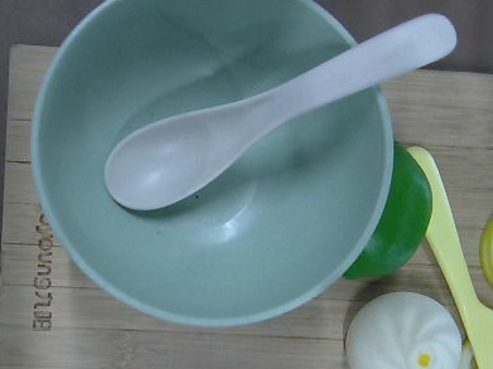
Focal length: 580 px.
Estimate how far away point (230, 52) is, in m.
0.258
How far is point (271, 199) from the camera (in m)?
0.267
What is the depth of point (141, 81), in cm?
25.8
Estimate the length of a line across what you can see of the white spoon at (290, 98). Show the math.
True size ~ 14.8 cm
Edge pixels: (108, 190), (448, 20)
Apparent size = sqrt((448 - 108)**2 + (190 - 20)**2) = 380 px
